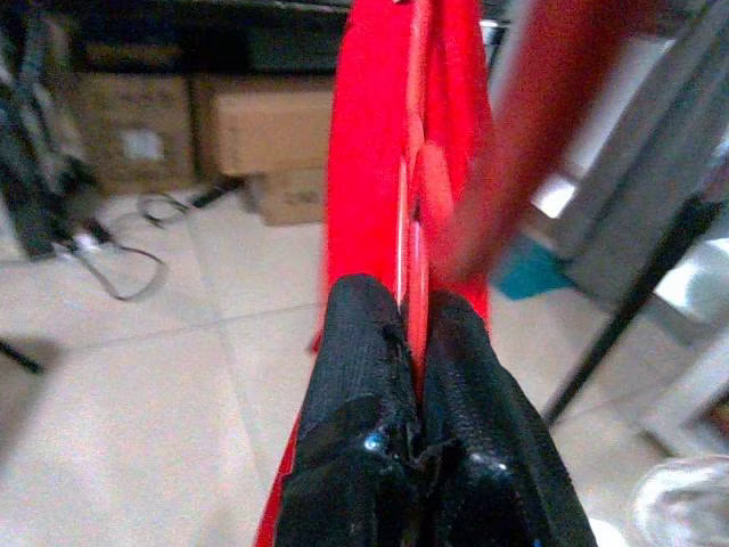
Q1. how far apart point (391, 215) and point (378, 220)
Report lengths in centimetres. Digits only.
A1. 0.4

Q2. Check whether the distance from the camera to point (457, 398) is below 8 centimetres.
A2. Yep.

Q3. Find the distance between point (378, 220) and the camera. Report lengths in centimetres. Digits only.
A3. 12.2

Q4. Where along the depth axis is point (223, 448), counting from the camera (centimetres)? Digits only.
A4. 88.2

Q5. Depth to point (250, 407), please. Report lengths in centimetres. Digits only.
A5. 95.2

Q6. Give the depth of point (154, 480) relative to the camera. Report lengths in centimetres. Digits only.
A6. 82.3

